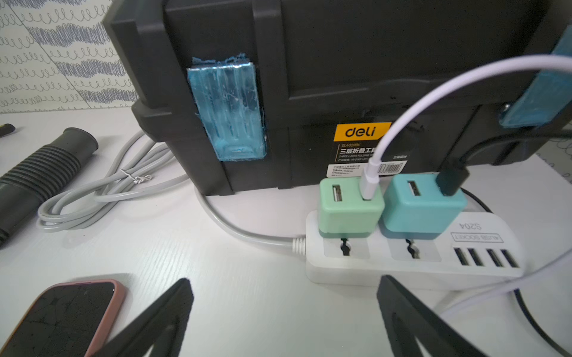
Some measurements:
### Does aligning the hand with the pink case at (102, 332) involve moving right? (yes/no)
No

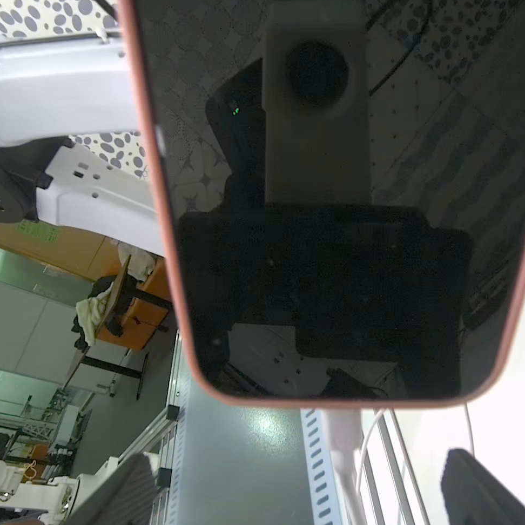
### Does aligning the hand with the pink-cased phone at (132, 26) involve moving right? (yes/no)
No

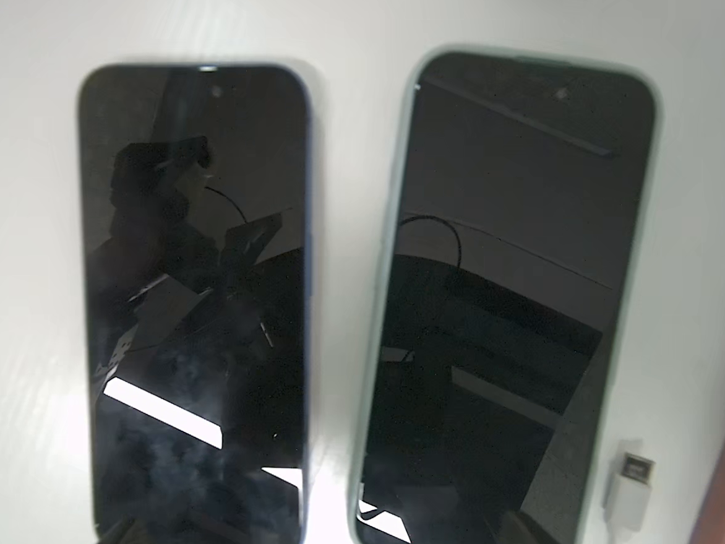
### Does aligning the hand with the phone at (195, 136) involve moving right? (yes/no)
No

